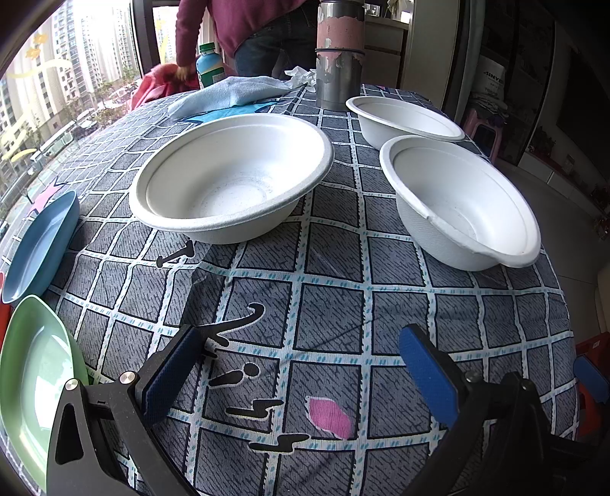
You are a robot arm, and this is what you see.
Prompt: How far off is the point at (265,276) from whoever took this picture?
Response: Maybe 146 millimeters.

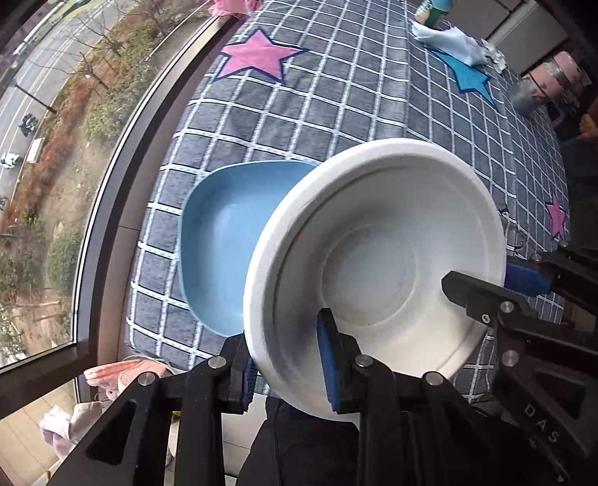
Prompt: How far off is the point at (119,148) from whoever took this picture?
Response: Maybe 580 millimeters.

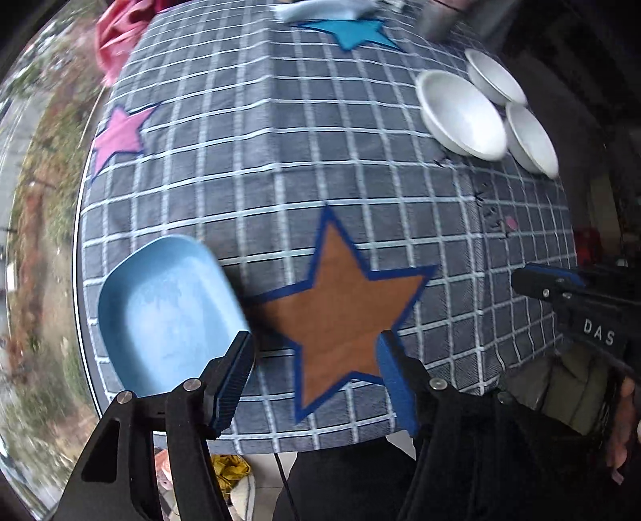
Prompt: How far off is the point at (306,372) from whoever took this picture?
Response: Maybe 213 millimeters.

